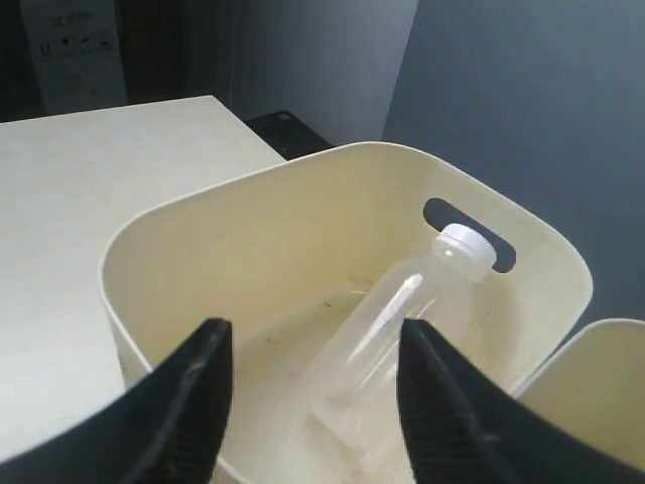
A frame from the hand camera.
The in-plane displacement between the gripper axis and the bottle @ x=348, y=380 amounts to 0.8 inches to the right and 5.9 inches down.
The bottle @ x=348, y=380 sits 13.5 inches from the camera.
